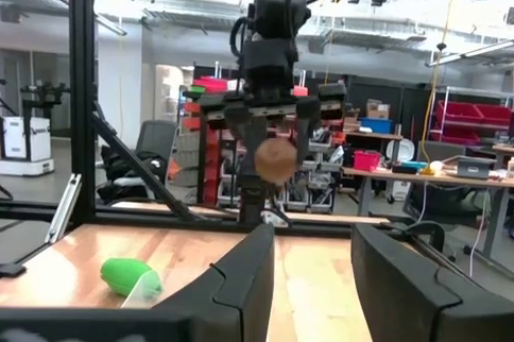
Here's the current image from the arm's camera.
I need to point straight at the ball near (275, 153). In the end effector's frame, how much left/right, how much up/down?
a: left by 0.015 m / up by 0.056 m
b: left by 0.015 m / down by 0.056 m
b: left by 0.015 m / down by 0.056 m
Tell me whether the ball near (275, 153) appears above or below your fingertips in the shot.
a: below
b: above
b: above
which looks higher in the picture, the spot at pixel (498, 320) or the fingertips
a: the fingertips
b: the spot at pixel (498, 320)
a: the fingertips
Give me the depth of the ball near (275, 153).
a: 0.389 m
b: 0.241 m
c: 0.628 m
a: 0.389 m
